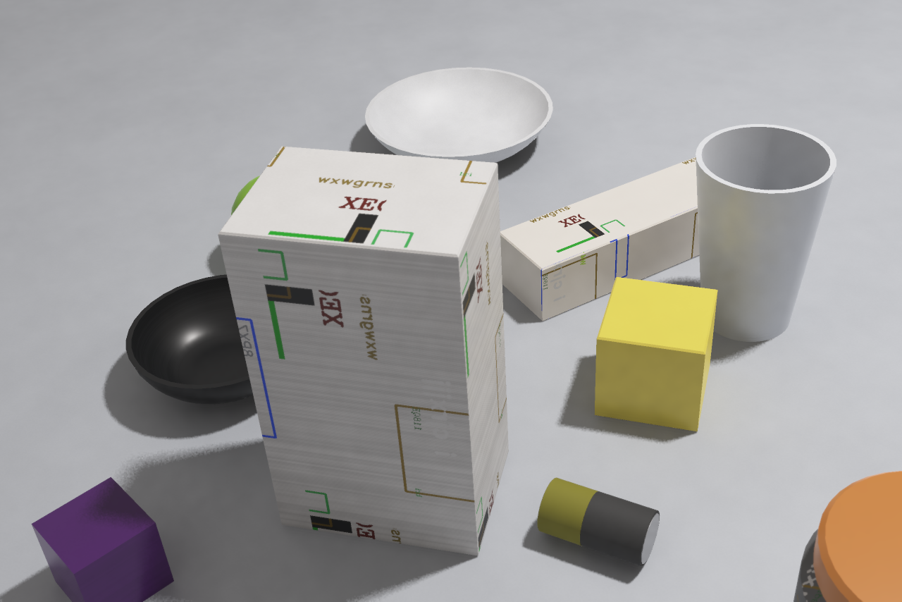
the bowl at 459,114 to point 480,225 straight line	41.7 cm.
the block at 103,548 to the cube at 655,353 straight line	27.1 cm.
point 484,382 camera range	49.4 cm.
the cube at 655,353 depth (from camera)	55.5 cm.
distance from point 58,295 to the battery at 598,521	38.3 cm.
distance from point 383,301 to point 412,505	11.6 cm.
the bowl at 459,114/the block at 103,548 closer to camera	The block.
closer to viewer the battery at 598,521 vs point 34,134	The battery at 598,521.
